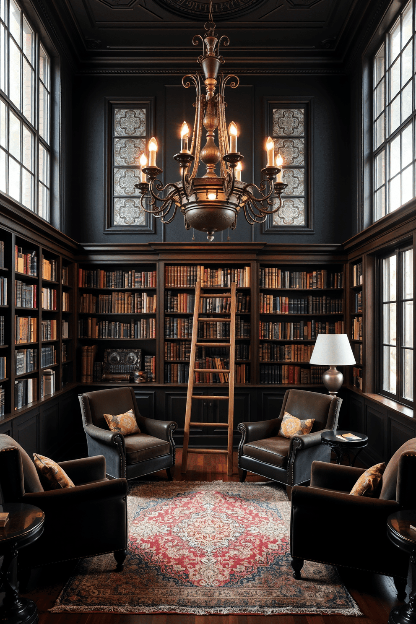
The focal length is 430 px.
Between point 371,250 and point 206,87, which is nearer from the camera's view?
point 206,87

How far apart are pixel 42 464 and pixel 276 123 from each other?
492cm

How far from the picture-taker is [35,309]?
4199mm

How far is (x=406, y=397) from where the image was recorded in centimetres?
405

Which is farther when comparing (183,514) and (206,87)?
(183,514)

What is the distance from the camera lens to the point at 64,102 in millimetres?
5250

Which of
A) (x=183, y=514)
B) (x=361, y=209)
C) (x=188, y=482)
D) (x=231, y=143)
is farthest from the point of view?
(x=361, y=209)

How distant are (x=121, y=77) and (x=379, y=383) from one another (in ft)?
16.2

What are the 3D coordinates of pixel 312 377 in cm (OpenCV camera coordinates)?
(131, 82, 538)

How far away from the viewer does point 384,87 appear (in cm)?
466

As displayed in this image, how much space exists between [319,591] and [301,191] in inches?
177

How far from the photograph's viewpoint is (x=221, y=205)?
2482 millimetres

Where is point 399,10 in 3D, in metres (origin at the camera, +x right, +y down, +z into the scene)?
(1.89, -2.97, 4.23)

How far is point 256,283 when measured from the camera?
209 inches

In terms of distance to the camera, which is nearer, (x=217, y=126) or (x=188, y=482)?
(x=217, y=126)

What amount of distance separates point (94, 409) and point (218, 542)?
1.84m

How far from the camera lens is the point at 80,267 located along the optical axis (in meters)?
5.54

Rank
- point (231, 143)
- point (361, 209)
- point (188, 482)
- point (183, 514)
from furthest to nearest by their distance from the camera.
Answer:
point (361, 209) > point (188, 482) > point (183, 514) > point (231, 143)

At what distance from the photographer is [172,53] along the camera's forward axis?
540 centimetres

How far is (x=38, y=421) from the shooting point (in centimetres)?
420

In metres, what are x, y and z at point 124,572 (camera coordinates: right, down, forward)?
(-0.52, 1.62, 2.68)

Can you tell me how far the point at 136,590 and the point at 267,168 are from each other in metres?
2.57

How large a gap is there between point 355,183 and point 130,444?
13.3 feet
